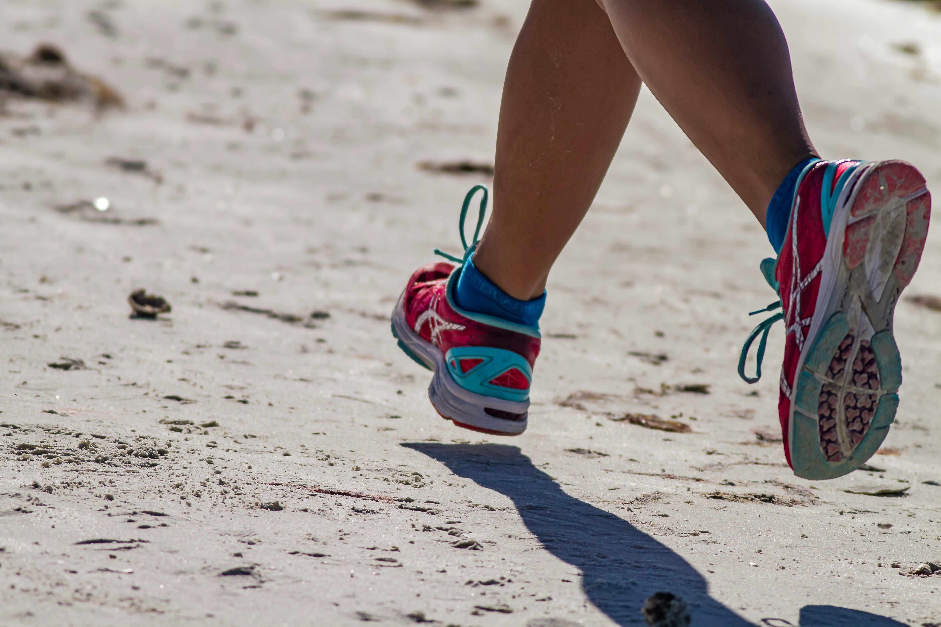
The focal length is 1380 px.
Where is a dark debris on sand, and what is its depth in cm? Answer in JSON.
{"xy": [654, 422], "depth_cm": 138.6}
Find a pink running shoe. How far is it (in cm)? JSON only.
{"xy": [843, 309], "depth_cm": 100.0}
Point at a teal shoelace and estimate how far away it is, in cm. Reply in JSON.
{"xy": [761, 344], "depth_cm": 119.5}
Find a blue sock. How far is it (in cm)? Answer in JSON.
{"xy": [783, 206], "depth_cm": 102.2}
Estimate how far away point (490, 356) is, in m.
1.266
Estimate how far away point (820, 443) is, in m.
1.007
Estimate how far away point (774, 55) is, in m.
1.034
